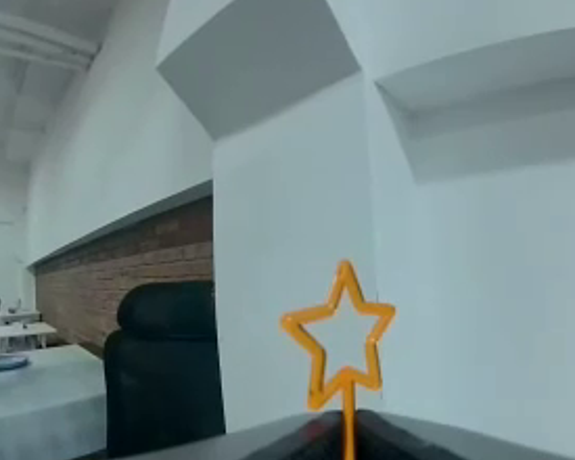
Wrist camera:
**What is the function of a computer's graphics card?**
A graphics card processes and produces the images shown on a computer's display.

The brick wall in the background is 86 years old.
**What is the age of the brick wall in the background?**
The brick wall is 86 years old.

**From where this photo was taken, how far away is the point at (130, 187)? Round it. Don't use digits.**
One hundred nineteen centimetres

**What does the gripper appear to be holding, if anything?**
An orange star-shaped outline on a stick

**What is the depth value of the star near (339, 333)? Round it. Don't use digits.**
Forty-five centimetres

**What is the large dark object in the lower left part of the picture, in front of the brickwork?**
A black high-backed chair

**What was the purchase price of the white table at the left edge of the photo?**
The purchase price of the table cannot be determined from the photo.

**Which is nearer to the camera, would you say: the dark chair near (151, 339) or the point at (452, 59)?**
The point at (452, 59)

